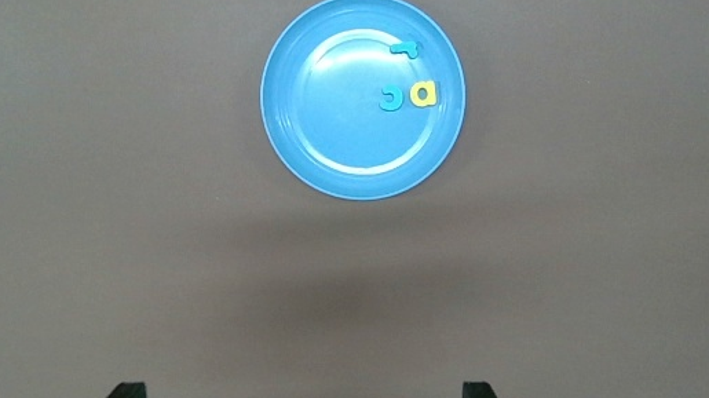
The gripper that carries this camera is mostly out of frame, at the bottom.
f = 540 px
Question: Which direction and how far sideways to align the fingertips with the blue plate near [361, 92]? Use cm. Answer in JSON. Use signs: + is right.
Answer: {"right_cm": 3.1}

Question: Where along the depth axis is the blue plate near [361, 92], counting from the camera? Use cm. Answer in JSON.
Answer: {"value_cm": 53.4}

Question: Up or down relative to the camera picture to get the arm pointing at the blue plate near [361, 92]? Answer in JSON.
Answer: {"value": "up"}

